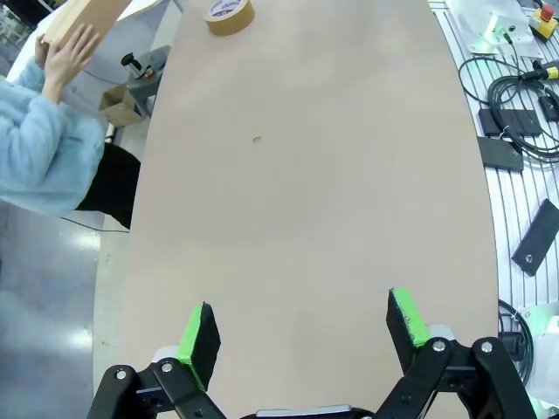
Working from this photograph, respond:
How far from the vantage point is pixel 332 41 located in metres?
0.533

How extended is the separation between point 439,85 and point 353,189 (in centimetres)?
24.4

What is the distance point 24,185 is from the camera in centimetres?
53.0

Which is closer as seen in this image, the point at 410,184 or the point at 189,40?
the point at 410,184

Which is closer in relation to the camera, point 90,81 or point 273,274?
point 273,274

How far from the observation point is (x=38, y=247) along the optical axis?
1852 millimetres

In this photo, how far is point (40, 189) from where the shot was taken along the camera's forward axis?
0.604m

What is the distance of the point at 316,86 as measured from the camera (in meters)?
0.512

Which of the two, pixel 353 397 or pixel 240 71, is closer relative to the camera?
pixel 353 397

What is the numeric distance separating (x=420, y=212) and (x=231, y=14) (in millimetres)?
535

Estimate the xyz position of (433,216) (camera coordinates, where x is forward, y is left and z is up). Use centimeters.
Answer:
(40.6, -21.6, -0.4)

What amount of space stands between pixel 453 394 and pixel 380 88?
479 millimetres

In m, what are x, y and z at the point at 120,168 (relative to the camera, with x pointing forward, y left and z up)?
(0.844, 0.461, 0.131)

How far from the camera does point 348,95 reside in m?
0.490

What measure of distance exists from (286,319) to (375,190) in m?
0.219

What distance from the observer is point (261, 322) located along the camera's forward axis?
431 mm

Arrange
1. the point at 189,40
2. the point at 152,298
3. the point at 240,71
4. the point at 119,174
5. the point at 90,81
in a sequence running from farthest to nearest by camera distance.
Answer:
1. the point at 90,81
2. the point at 119,174
3. the point at 189,40
4. the point at 240,71
5. the point at 152,298

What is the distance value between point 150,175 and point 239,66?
0.273m

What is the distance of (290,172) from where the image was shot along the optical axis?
47.9 centimetres

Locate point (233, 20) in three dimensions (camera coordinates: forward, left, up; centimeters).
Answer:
(58.0, 9.5, 40.9)

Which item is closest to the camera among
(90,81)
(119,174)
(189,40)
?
(189,40)

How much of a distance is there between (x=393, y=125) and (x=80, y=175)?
0.712m

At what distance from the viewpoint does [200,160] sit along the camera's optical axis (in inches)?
20.93
